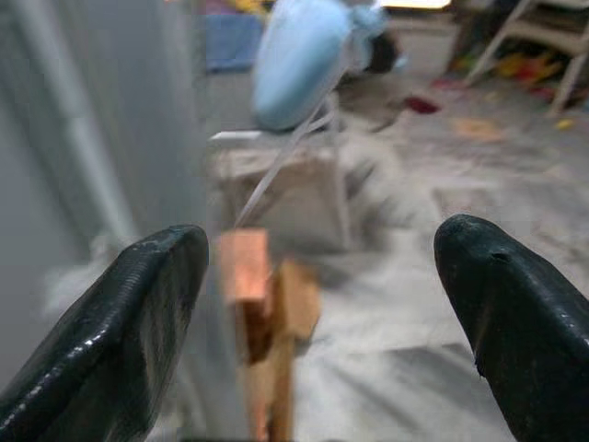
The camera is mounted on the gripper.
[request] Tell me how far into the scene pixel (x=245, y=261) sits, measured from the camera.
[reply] Estimated at 84.6 centimeters.
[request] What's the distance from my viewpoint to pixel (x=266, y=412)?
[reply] The camera is 77.4 centimeters from pixel (x=266, y=412).
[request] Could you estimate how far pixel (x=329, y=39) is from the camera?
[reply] Maybe 71.7 centimeters.
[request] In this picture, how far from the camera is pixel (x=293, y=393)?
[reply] It's roughly 82.8 centimeters from the lens.
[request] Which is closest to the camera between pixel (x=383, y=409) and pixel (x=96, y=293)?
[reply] The closer one is pixel (x=96, y=293).
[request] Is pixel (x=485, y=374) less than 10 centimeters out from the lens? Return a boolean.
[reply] True
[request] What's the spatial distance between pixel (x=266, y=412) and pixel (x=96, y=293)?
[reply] That's roughly 80.9 centimeters.
